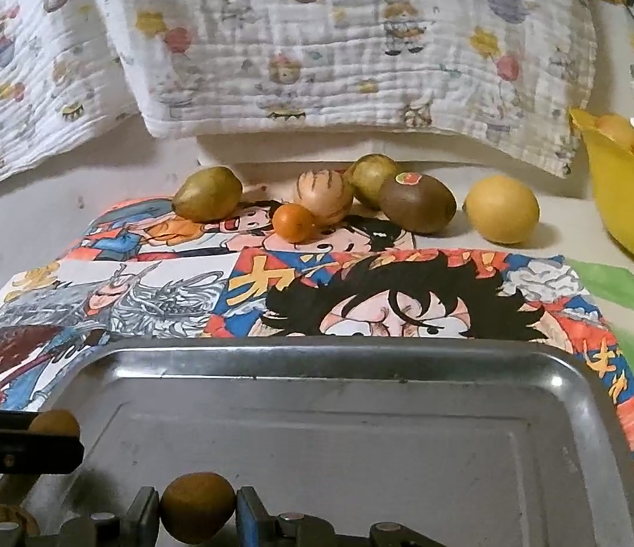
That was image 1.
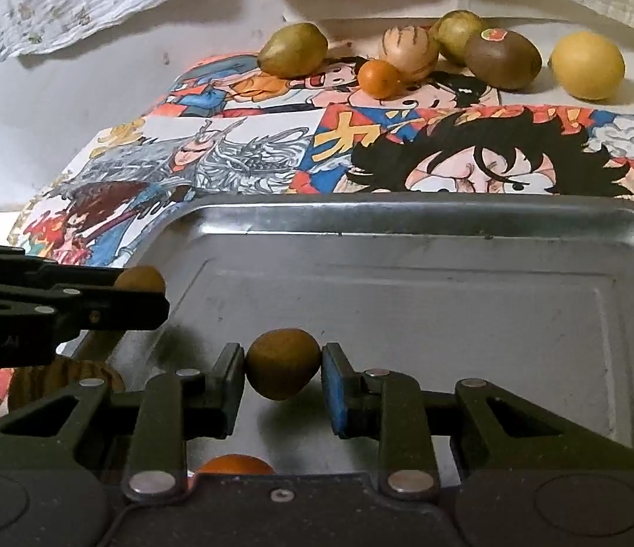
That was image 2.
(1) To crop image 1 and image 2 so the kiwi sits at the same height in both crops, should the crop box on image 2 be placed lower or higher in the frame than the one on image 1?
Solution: higher
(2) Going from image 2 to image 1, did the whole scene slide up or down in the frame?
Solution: down
